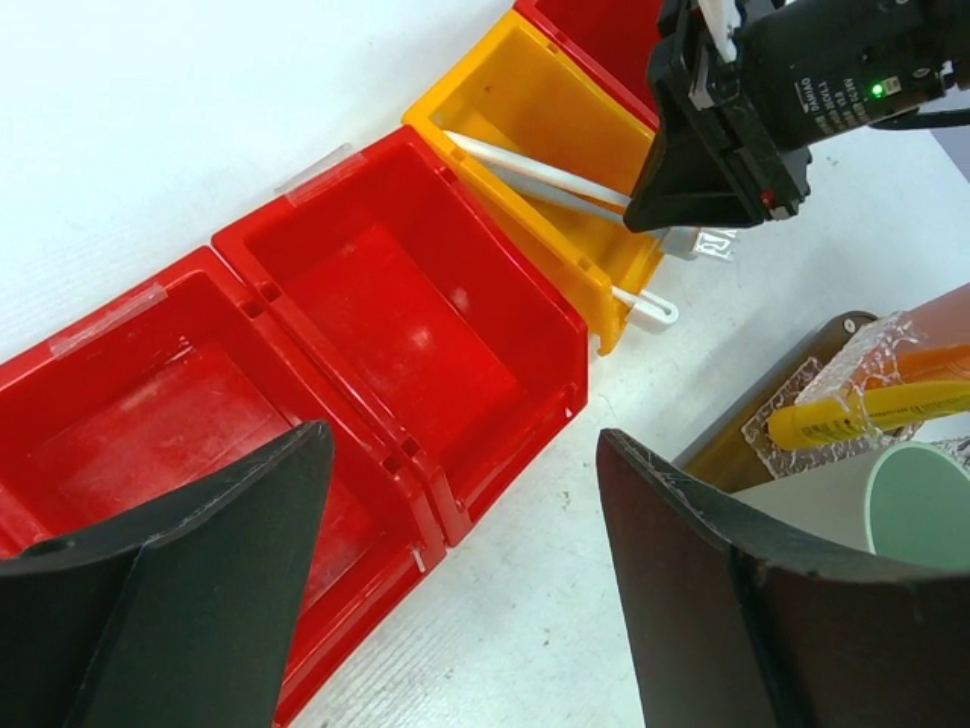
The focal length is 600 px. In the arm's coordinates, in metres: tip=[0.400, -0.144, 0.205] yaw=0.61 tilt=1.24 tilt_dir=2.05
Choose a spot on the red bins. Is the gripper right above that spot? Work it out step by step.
Red bins: pixel (411, 319)
Going straight down, the gripper lands at: (347, 508)
Error right in the picture ≈ 0.029 m
Error up in the picture ≈ 0.114 m
Picture right, in the arm's axes = (cos(yaw), sin(yaw)) = (cos(0.61), sin(0.61)) = (0.820, 0.573)
Picture up, in the arm's axes = (-sin(yaw), cos(yaw)) = (-0.573, 0.820)
Move = error right × picture right + error up × picture up = 0.029 × (0.820, 0.573) + 0.114 × (-0.573, 0.820) = (-0.042, 0.110) m
Target = tip + move = (0.400, -0.144) + (-0.042, 0.110) = (0.358, -0.034) m
Distance to move = √((-0.042)² + 0.110²) = 0.118 m
Lined up (within 0.02 m)? 0.118 ≥ 0.02, so no
